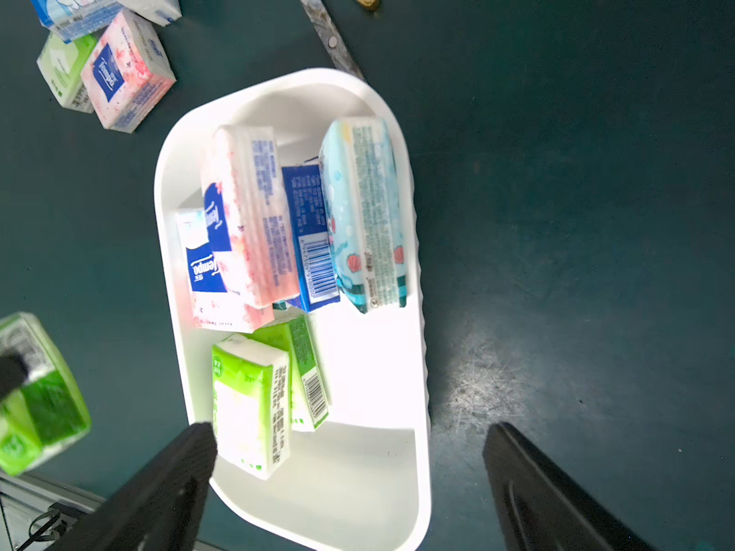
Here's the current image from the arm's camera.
**Please check if the fingers are aligned to the teal pack located at (366, 214) within 0.8 inches. True or false?**
False.

**Which way is the light green pack located at (26, 396) from the gripper, left or right?**
Left.

**How far does the camera sit from the teal pack located at (366, 214)?**
Around 5.0 inches.

**Forward distance along the approach axis, fingertips to the light green pack located at (26, 396)?**
Around 2.5 inches.

